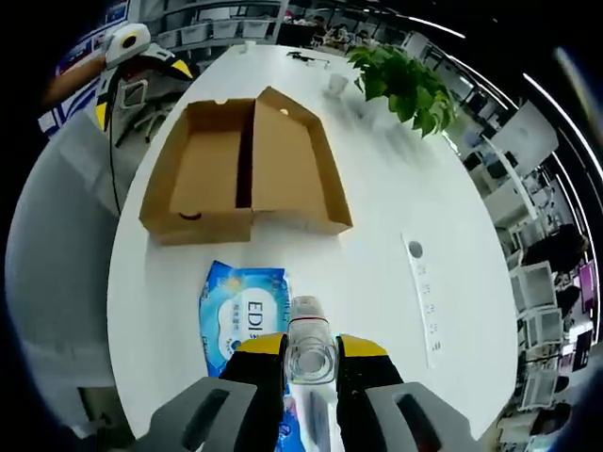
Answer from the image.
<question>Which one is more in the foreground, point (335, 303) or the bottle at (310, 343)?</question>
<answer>The bottle at (310, 343).</answer>
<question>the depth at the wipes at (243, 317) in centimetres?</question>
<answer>22.1 centimetres.</answer>
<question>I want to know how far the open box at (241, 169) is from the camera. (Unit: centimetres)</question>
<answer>34.5 centimetres.</answer>
